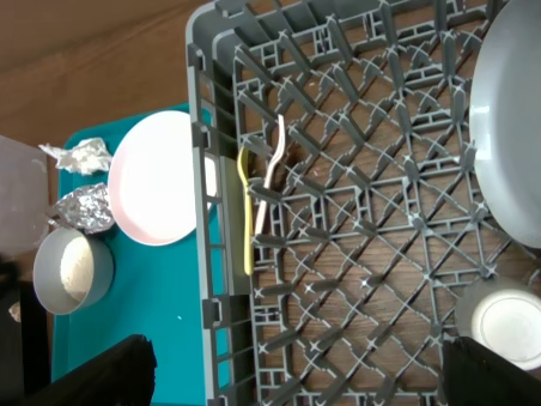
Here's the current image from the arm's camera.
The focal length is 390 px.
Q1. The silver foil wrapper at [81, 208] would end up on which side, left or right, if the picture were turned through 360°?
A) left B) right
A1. A

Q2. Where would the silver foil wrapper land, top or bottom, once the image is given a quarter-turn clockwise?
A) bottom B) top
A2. B

